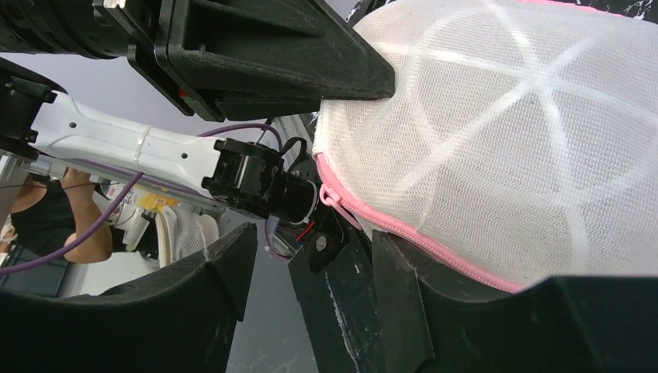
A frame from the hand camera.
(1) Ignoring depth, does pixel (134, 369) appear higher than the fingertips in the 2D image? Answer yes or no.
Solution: No
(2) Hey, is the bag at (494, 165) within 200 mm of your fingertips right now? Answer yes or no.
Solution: Yes
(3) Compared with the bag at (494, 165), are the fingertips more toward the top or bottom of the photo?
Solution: Bottom
